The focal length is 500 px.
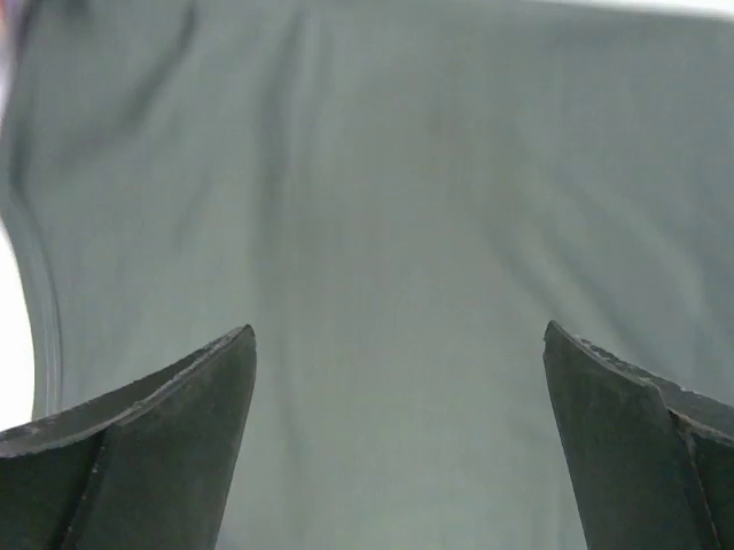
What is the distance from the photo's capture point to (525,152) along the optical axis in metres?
0.313

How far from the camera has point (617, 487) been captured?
0.311 ft

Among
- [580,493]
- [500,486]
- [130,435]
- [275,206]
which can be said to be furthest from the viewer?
[500,486]

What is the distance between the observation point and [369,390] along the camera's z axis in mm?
312

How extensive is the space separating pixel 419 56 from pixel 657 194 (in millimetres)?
191

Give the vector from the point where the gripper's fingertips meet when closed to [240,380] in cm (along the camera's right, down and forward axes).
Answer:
(-4.4, 0.9, -1.3)

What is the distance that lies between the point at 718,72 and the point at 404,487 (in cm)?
36.2

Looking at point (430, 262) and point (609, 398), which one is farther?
point (430, 262)

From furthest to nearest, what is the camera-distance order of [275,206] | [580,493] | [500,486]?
1. [500,486]
2. [275,206]
3. [580,493]

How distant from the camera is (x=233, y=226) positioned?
28.9cm

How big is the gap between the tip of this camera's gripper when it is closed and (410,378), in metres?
0.174

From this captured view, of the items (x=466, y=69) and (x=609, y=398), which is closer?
(x=609, y=398)

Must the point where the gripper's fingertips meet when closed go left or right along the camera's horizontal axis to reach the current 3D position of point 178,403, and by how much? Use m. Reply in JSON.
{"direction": "left", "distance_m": 0.047}

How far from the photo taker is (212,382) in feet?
0.384

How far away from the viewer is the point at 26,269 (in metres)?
0.275

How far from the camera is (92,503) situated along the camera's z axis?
0.241ft

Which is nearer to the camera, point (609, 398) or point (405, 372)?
point (609, 398)

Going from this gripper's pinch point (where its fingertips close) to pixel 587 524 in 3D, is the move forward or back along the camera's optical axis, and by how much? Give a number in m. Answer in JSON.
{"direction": "back", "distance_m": 0.038}

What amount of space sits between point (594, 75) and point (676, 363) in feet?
0.707

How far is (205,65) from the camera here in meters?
0.279

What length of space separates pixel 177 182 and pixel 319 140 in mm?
82

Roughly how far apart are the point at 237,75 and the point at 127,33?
0.058 meters

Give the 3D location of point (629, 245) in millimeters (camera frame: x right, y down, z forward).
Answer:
(183, -21, 332)

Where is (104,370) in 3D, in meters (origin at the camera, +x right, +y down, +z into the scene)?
(-0.144, 0.053, 0.286)

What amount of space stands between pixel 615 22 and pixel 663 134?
0.083 meters

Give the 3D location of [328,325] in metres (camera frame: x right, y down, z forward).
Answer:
(-0.022, 0.031, 0.303)

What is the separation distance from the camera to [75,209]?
10.87 inches
